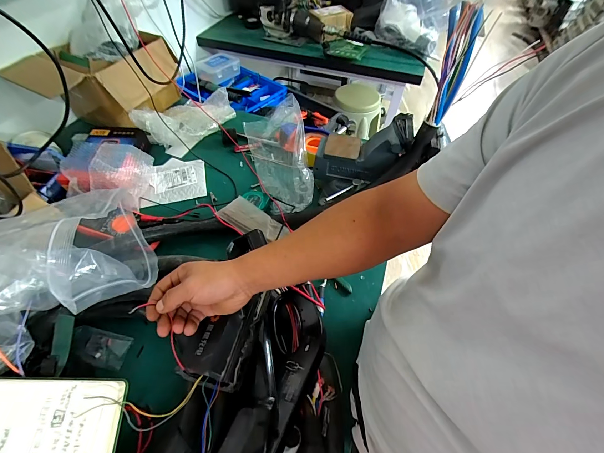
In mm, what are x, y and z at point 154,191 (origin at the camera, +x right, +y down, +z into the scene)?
(-364, -85, 698)

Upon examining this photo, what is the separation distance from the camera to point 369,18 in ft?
4.222

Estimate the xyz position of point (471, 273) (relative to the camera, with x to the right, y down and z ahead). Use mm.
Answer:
(133, 37, 224)

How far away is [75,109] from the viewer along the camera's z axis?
2.668 ft

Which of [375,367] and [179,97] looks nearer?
[375,367]

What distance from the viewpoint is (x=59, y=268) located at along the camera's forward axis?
0.972 feet

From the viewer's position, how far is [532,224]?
0.176 meters

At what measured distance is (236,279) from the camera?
0.359 m

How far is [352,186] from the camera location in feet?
2.101

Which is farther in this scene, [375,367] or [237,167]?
[237,167]

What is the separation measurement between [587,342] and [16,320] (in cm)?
63.6

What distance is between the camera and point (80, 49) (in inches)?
29.27

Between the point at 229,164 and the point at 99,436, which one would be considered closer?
the point at 99,436

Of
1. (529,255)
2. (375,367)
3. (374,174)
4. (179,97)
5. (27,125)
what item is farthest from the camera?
(179,97)

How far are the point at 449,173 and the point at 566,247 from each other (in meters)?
0.128

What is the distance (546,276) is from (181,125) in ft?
2.671

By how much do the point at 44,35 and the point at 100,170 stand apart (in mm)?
602

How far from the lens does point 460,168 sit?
260mm

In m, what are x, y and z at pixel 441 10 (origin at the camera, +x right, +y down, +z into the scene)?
(0.569, -0.883, 1.162)

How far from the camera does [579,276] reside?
148 millimetres

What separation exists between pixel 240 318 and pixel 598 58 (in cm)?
42.6

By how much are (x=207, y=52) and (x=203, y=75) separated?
0.654 ft

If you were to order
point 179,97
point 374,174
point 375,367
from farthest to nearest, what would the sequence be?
point 179,97 → point 374,174 → point 375,367
